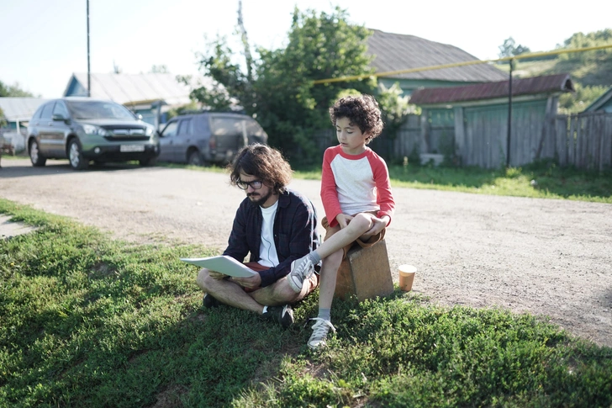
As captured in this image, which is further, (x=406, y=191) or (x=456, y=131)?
(x=456, y=131)

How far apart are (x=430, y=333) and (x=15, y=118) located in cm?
4736

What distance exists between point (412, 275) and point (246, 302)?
49.2 inches

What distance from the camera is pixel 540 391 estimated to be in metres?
2.54

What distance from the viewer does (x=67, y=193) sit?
9070mm

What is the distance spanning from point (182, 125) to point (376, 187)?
41.1 feet

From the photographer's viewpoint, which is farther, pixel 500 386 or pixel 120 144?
pixel 120 144

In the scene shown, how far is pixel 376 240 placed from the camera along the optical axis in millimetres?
3664

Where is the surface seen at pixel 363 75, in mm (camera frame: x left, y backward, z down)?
(-1888, -17062, -4217)

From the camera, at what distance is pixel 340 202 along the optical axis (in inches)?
149

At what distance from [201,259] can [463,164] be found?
11.8 meters

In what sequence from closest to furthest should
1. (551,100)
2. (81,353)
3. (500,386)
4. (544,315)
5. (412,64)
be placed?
1. (500,386)
2. (544,315)
3. (81,353)
4. (551,100)
5. (412,64)

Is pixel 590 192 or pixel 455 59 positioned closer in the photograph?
pixel 590 192

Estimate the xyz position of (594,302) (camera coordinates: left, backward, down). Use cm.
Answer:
(-195, -352, 66)

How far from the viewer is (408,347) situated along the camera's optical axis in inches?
121

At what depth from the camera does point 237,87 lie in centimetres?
1773

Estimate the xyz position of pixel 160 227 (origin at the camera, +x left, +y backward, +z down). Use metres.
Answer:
(1.81, -6.46, 0.29)

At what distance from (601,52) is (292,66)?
2815 cm

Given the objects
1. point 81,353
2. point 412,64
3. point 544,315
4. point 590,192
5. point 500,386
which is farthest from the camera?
point 412,64

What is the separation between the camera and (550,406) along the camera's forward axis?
8.00ft

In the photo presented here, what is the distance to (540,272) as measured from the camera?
4.28m

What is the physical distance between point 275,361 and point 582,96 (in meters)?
35.6

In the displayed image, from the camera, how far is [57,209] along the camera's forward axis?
299 inches
